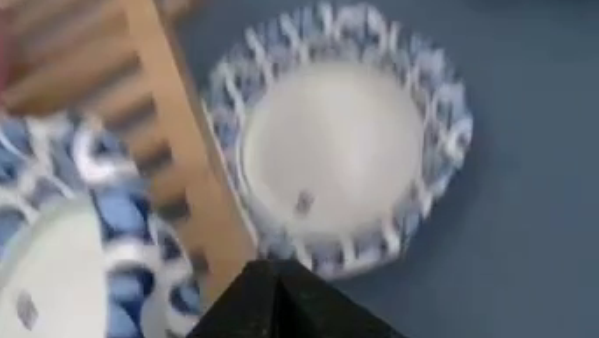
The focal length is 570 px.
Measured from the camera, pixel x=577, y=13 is 40.4 cm away.
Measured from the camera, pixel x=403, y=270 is 37.4 cm away.
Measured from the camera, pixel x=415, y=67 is 37.9 cm away.
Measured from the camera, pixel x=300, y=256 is 36.2 cm away.
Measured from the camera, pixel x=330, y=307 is 8.4 cm away.
